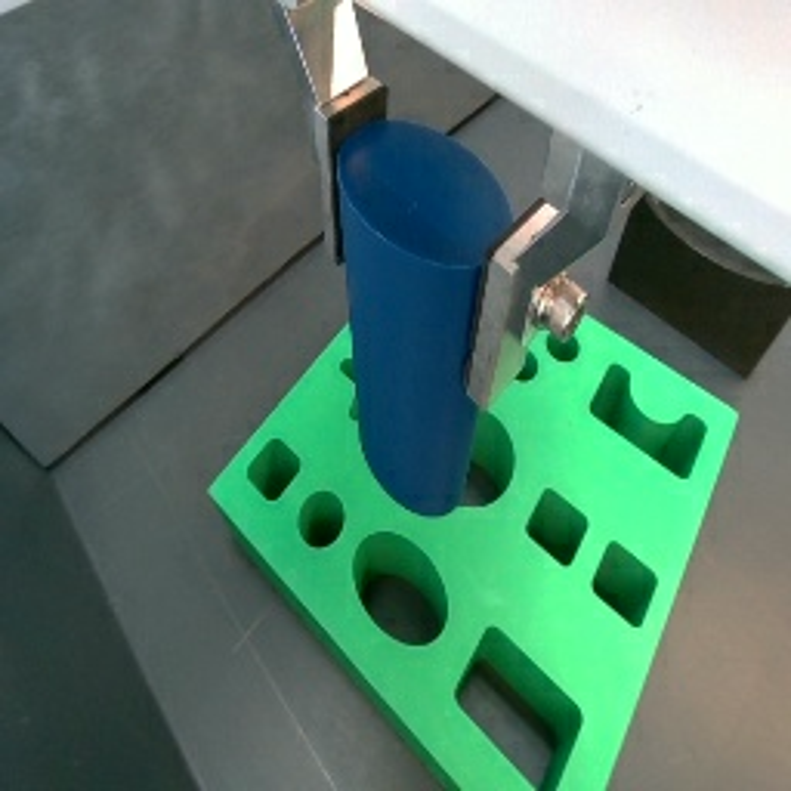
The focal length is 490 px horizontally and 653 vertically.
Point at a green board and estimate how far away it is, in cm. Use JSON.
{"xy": [511, 634], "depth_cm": 24.1}
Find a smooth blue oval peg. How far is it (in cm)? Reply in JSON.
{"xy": [421, 214], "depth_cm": 12.6}
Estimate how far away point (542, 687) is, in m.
0.24
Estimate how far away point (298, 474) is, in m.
0.29
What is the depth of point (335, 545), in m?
0.27
